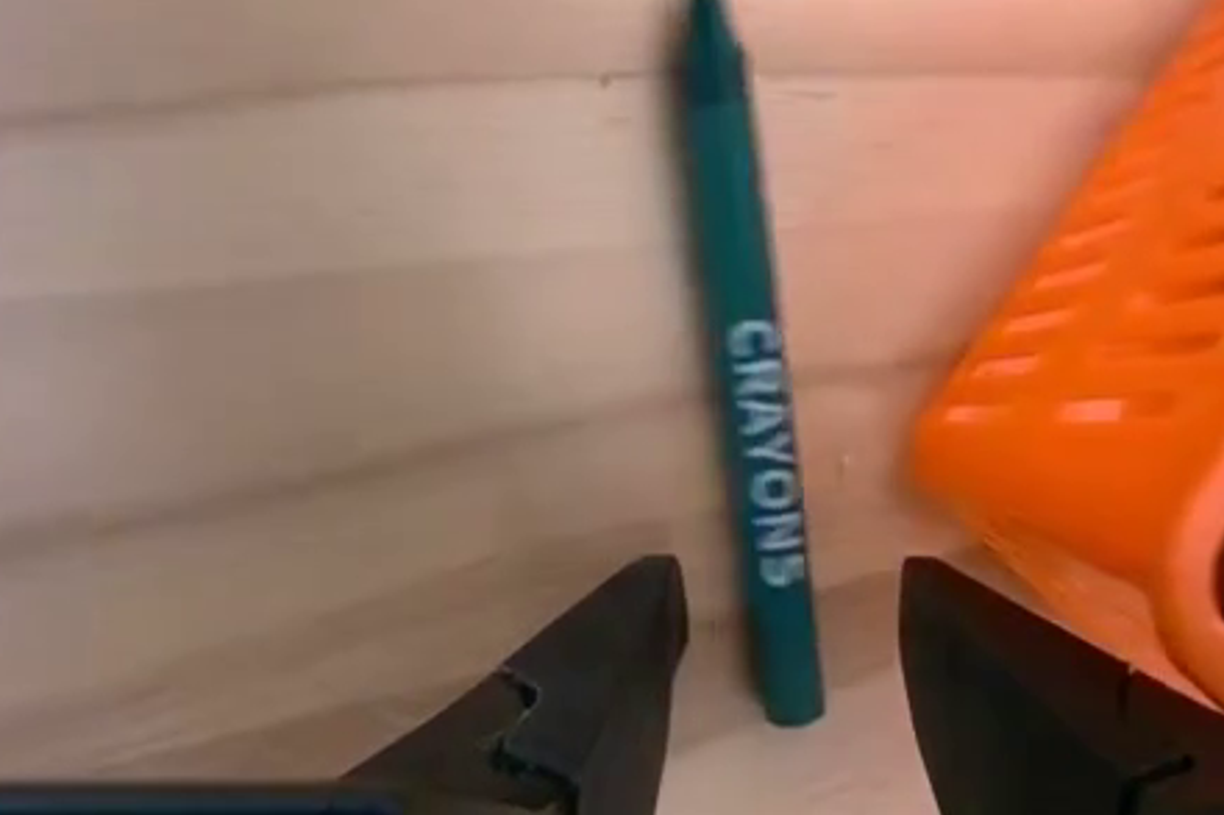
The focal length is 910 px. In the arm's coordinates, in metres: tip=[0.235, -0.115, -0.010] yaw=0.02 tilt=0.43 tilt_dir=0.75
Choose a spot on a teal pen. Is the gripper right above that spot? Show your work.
Teal pen: pixel (744, 324)
Spot straight below the gripper: (796, 588)
Error right in the image ≈ -0.008 m
Error up in the image ≈ 0.031 m
Image right, in the arm's axes = (cos(yaw), sin(yaw)) = (cos(0.02), sin(0.02)) = (1.000, 0.020)
Image up, in the arm's axes = (-sin(yaw), cos(yaw)) = (-0.020, 1.000)
Move = error right × image right + error up × image up = -0.008 × (1.000, 0.020) + 0.031 × (-0.020, 1.000) = (-0.009, 0.031) m
Goal = tip + move = (0.235, -0.115) + (-0.009, 0.031) = (0.226, -0.084) m
Distance to move = √((-0.009)² + 0.031²) = 0.032 m
Lined up (within 0.02 m)? 0.032 ≥ 0.02, so no
